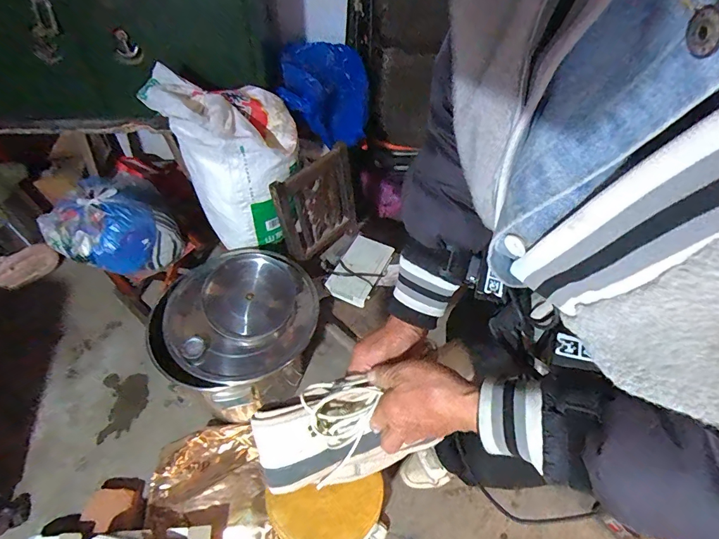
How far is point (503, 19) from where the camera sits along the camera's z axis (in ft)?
0.71

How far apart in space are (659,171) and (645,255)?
0.04 metres

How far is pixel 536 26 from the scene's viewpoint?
0.637 ft

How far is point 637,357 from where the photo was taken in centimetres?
21.1

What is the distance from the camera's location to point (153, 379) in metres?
1.26

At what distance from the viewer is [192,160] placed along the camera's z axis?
952mm

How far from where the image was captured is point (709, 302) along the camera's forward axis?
0.15 metres

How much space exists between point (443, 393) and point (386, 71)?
1.36 meters

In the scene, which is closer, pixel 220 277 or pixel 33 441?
pixel 220 277

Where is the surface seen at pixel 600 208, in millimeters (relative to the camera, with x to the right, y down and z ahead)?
(99, -25, 162)

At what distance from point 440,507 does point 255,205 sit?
953 mm

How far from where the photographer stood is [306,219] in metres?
1.09

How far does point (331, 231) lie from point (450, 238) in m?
0.79

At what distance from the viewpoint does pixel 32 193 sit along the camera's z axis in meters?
1.30

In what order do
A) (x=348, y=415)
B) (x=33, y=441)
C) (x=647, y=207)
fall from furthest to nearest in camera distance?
(x=33, y=441) > (x=348, y=415) > (x=647, y=207)

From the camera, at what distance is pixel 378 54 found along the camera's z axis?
1367 millimetres

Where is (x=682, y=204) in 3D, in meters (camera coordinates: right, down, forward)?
(0.119, -0.024, 0.145)

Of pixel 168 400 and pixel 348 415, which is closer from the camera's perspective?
pixel 348 415

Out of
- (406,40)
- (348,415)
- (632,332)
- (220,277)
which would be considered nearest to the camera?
(632,332)

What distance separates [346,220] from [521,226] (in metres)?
1.03

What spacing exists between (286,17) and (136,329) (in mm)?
1157

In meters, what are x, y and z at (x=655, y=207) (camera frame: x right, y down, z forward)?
(0.113, -0.024, 0.151)

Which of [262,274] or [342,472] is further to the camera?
[262,274]
